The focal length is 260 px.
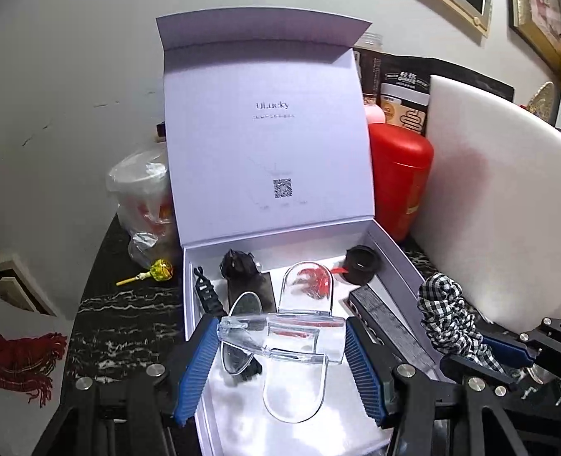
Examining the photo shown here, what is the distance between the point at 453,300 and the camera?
5.12 inches

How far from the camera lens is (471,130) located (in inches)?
8.48

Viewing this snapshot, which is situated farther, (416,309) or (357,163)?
(357,163)

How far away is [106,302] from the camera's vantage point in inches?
9.97

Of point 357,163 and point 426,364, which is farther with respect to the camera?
point 357,163

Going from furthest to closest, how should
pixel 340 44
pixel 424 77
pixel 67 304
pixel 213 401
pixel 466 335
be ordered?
pixel 67 304 > pixel 424 77 > pixel 340 44 > pixel 213 401 > pixel 466 335

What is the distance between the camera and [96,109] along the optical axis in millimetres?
332

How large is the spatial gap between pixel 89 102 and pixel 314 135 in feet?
1.303

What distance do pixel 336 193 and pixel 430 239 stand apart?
16.5 cm

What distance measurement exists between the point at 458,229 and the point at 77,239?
0.723 metres

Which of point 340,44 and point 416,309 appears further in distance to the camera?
point 340,44

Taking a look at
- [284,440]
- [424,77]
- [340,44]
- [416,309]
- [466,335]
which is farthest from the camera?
[424,77]

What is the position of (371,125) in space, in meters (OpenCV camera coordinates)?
(0.118, -0.136, 0.301)

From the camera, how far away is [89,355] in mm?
195

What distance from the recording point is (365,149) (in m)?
0.280

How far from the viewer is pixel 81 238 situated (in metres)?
0.462

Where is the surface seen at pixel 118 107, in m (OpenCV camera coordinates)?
(-0.276, -0.218, 0.344)

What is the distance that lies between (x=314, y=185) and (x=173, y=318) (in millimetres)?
209

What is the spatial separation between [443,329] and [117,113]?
0.517 m

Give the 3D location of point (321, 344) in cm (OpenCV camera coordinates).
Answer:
(1.8, 4.9, 10.0)

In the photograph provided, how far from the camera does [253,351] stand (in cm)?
10.3

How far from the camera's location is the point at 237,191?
0.833 feet

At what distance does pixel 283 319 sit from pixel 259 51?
272 mm
